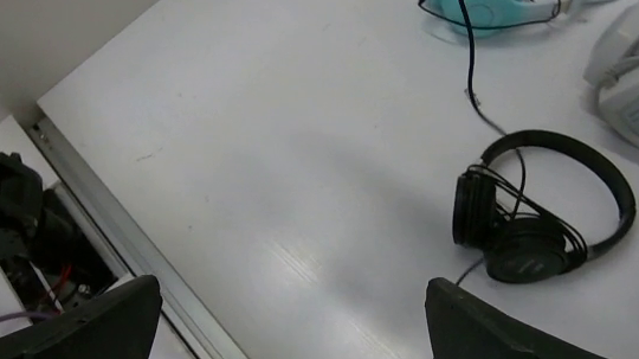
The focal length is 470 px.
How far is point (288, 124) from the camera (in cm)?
58.9
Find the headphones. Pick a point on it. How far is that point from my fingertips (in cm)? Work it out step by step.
Where the fingertips would meet: pixel (290, 286), depth: about 14.9 cm
Headphones: pixel (528, 247), depth: about 38.6 cm
Forward = object depth - fingertip depth = 38.6 - 14.9 = 23.7 cm
Right of the fingertips: about 18.9 cm
Down from the fingertips: about -0.2 cm
Distance = sqrt(forward^2 + right^2 + down^2) = sqrt(23.7^2 + 18.9^2 + (-0.2)^2) = 30.3 cm
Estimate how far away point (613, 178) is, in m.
0.441
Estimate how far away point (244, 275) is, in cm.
51.0
